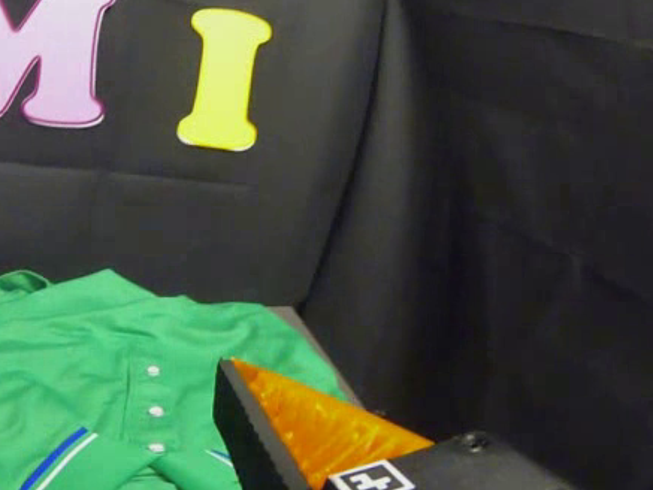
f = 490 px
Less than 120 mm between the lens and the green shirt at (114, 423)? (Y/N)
N
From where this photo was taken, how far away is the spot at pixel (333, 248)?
The distance from the camera to the spot at pixel (333, 248) is 1116 mm.
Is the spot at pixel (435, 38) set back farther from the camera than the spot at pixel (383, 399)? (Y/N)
N
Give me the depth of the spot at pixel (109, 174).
The range from the camera to the spot at pixel (109, 174) is 814 mm.
